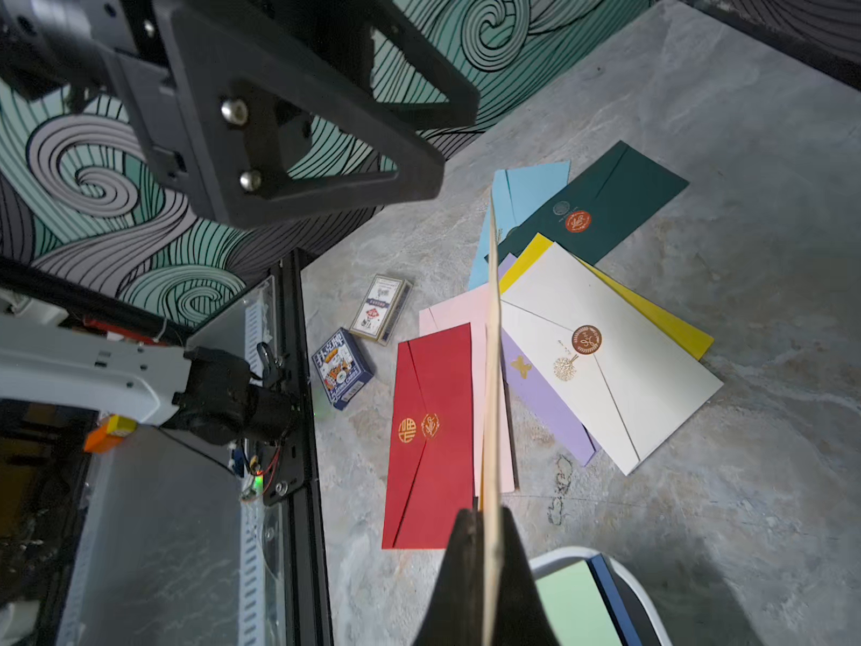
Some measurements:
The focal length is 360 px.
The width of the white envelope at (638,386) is 0.108 metres.
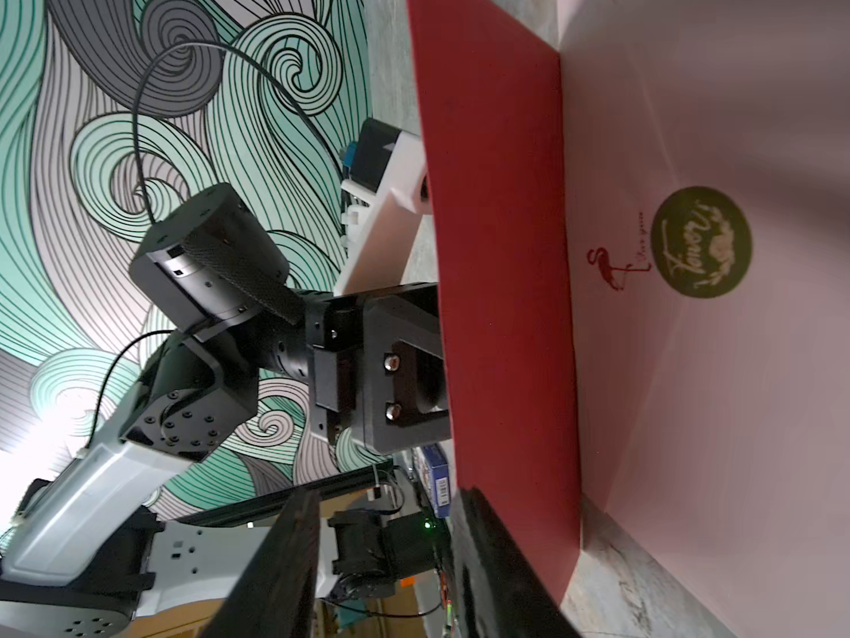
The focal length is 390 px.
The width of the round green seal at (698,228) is 0.026 metres.
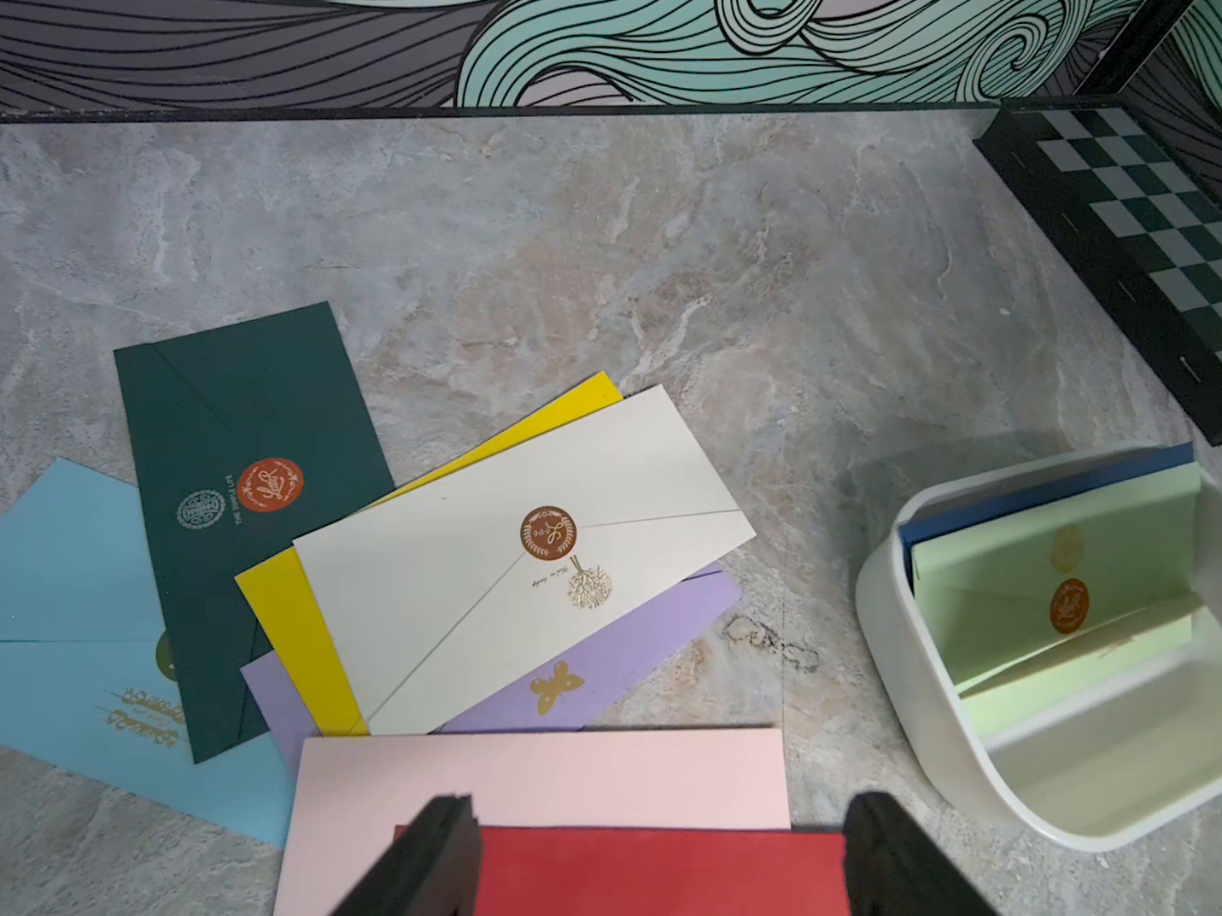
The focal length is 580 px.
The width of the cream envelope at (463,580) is 0.108 metres.
